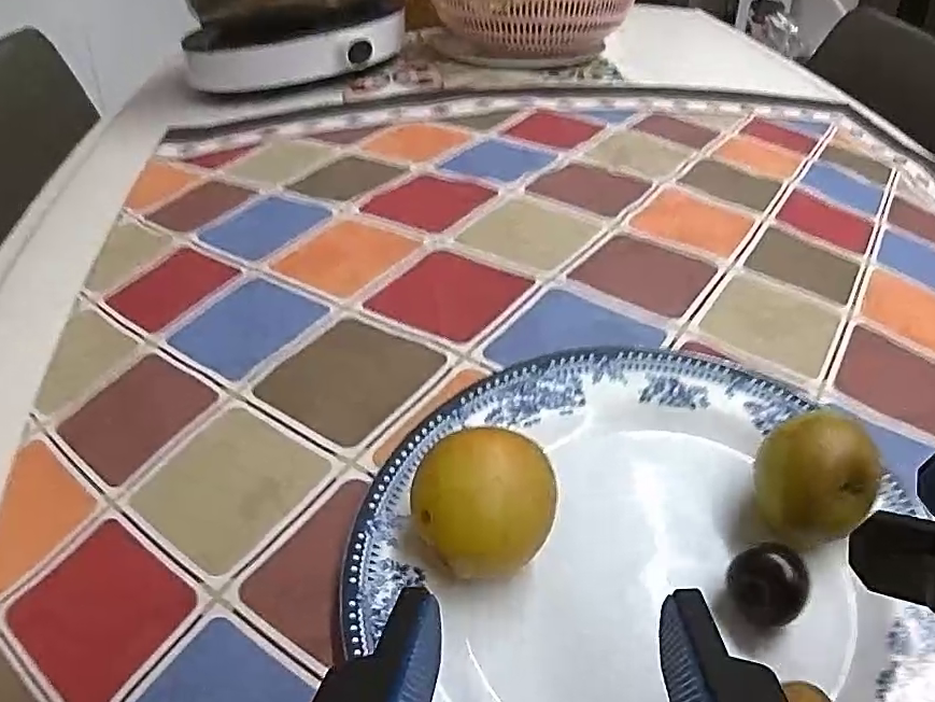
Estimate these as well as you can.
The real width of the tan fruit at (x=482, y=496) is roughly 4.6 centimeters.
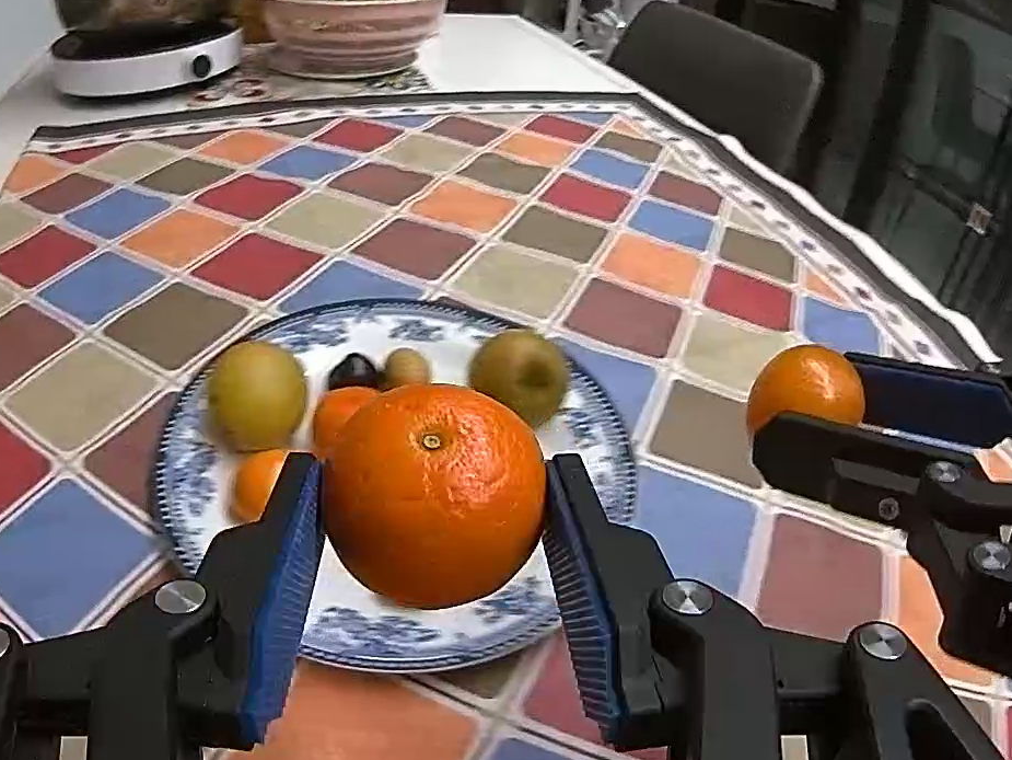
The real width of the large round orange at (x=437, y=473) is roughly 3.5 centimeters.
